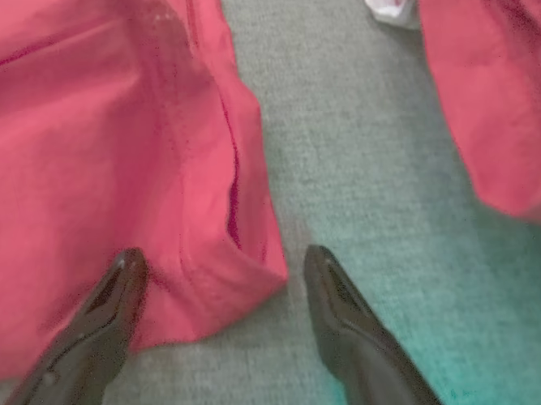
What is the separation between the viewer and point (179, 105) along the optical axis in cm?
10.6

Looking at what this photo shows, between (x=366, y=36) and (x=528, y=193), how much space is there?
9.3 centimetres

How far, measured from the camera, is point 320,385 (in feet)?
0.282

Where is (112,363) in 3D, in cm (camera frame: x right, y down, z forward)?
(-3.3, 3.4, 7.8)

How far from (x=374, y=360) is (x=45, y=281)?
0.073 meters

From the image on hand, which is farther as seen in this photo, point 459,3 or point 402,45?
point 402,45

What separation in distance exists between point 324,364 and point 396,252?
3.4 centimetres

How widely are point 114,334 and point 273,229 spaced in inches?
1.78

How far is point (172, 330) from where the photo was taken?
0.089 m

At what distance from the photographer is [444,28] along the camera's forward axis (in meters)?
0.103

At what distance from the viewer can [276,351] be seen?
0.089m

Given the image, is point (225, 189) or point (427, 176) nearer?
point (225, 189)

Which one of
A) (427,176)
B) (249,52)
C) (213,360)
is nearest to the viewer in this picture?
(213,360)

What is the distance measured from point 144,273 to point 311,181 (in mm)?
51

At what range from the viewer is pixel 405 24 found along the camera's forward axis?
143 millimetres

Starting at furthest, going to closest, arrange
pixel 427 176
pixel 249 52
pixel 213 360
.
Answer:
pixel 249 52
pixel 427 176
pixel 213 360

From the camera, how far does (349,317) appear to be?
83 mm

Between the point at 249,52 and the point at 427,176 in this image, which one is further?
the point at 249,52

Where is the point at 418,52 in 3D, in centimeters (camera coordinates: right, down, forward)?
(4.9, -5.0, 14.4)

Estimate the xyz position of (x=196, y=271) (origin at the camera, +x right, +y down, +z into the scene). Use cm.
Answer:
(-1.7, 1.6, 8.8)

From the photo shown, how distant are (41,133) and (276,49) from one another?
0.280ft

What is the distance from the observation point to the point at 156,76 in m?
0.104

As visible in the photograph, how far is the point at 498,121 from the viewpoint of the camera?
8.9cm
